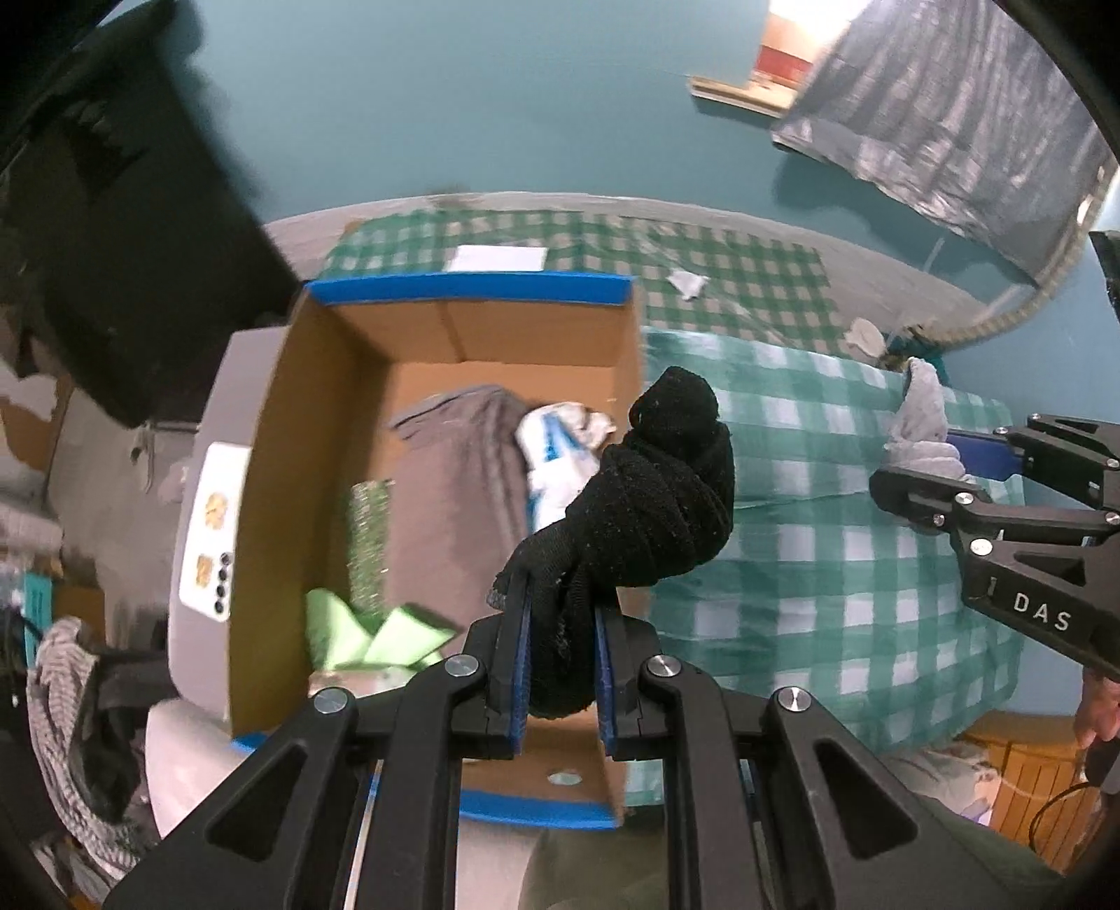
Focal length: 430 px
- Viewed in portrait after an anticlockwise quarter-turn, does the green cloth at [768, 289] lie toward the top or bottom?
- top
- If you stood in front of the camera looking at it, would the green cloth at [768, 289] be on your right?
- no
